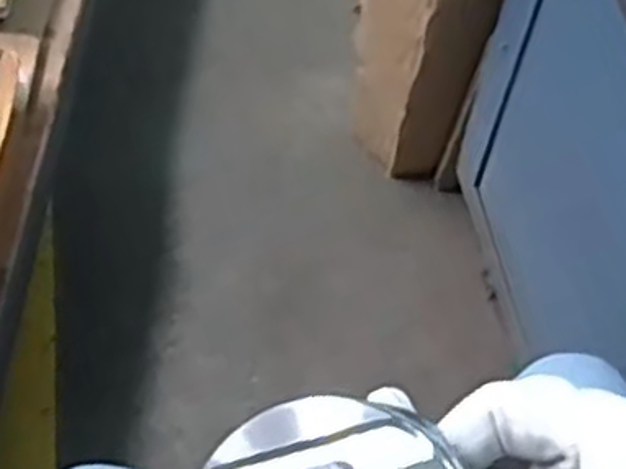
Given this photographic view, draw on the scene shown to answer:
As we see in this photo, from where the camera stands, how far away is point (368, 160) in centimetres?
119.3

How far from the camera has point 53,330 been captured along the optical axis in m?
1.113

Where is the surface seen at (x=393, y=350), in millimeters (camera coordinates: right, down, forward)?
(88, 126, 1112)

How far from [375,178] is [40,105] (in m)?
0.403

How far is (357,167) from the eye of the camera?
3.915 ft

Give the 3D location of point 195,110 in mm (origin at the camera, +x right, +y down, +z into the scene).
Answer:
(-145, -154, 1208)

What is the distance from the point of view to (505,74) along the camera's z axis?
2.559 ft

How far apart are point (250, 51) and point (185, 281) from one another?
322mm

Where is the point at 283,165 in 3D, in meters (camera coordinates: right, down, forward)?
(-0.036, -0.084, 1.195)

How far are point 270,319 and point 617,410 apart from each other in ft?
2.726

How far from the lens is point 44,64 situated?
3.377 feet

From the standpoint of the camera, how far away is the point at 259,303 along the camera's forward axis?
3.762 feet

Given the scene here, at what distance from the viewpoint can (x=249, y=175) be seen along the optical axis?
1.193 meters

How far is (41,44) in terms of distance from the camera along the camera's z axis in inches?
41.38

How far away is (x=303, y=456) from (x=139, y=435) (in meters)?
0.810

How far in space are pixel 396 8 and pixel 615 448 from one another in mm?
606

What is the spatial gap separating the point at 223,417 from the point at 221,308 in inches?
5.12

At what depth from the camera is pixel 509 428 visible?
1.055ft
